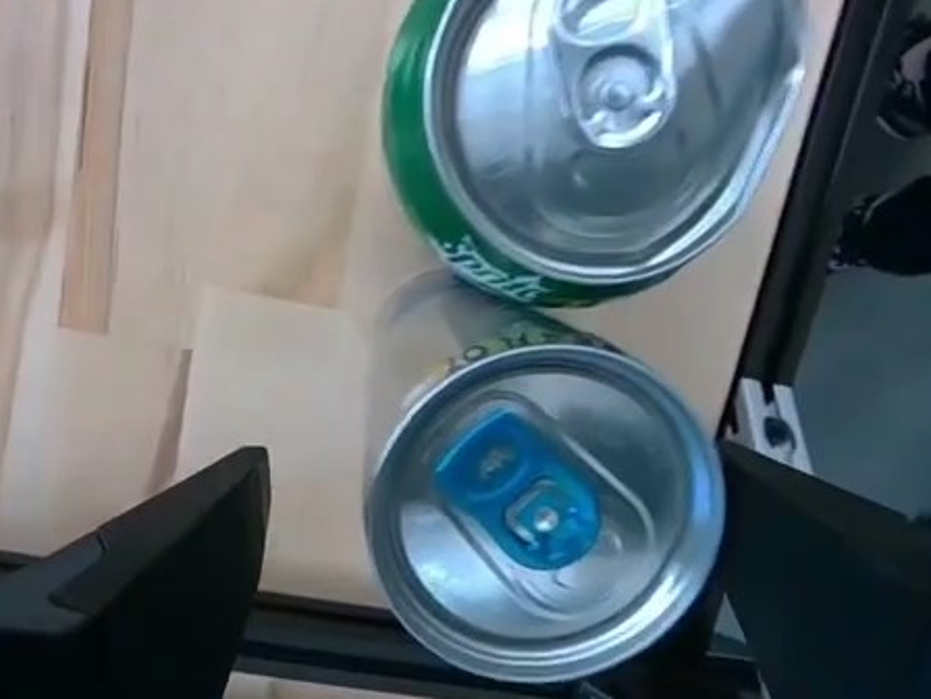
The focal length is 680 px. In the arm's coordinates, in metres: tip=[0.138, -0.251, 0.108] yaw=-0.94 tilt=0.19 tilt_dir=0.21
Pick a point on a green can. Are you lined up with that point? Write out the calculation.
Green can: pixel (609, 127)
Going straight down, the gripper lands at: (477, 480)
Gap right in the image: about 0.016 m
Gap up in the image: about 0.054 m
Image right, in the arm's axes = (cos(yaw), sin(yaw)) = (cos(-0.94), sin(-0.94)) = (0.590, -0.808)
Image up, in the arm's axes = (-sin(yaw), cos(yaw)) = (0.808, 0.590)
Move = gap right * image right + gap up * image up = 0.016 * (0.590, -0.808) + 0.054 * (0.808, 0.590) = (0.053, 0.019) m
Goal = tip + move = (0.138, -0.251) + (0.053, 0.019) = (0.191, -0.232) m
Distance to move = sqrt(0.053^2 + 0.019^2) = 0.056 m
Lined up (within 0.02 m)? 0.056 >= 0.02, so no
